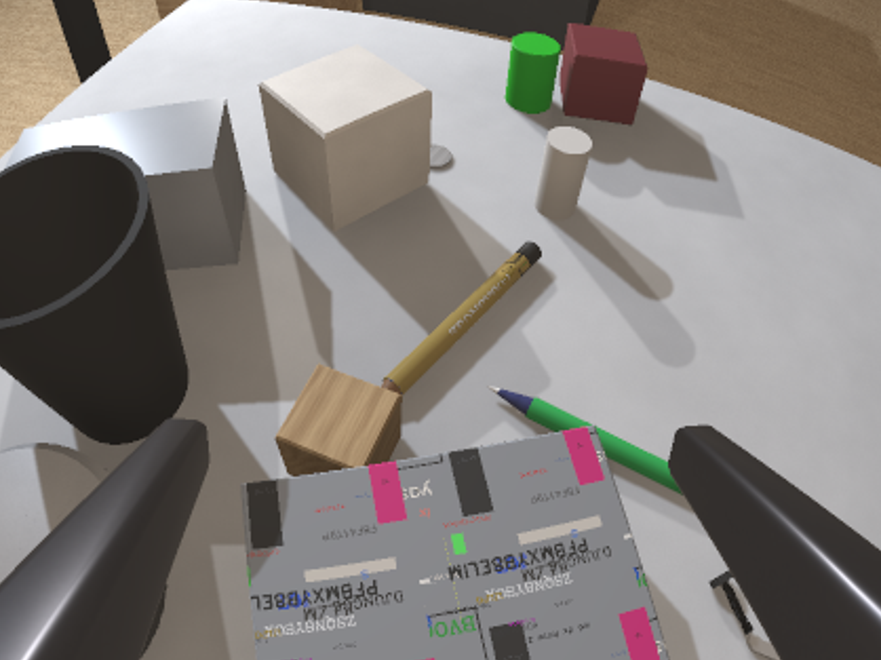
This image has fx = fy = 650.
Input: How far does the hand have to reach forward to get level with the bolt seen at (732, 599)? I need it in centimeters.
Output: about 5.1 cm
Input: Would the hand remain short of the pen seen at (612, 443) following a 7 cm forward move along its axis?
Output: yep
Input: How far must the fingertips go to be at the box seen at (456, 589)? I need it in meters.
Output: about 0.071 m
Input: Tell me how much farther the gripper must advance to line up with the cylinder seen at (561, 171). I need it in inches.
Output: about 7.3 in
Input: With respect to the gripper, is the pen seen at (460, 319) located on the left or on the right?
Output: right
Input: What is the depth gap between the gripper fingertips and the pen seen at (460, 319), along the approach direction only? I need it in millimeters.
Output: about 145 mm
